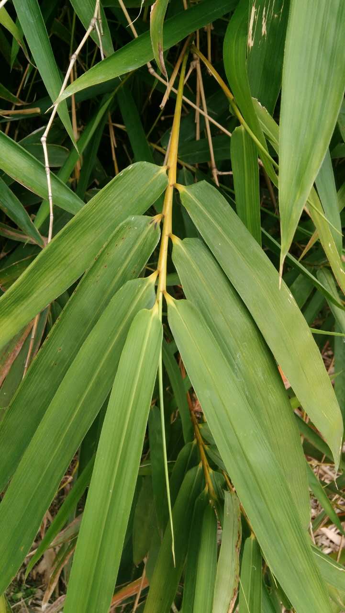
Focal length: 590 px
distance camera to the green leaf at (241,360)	336 millimetres
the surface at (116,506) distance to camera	294 millimetres
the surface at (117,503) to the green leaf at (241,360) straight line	104 millimetres
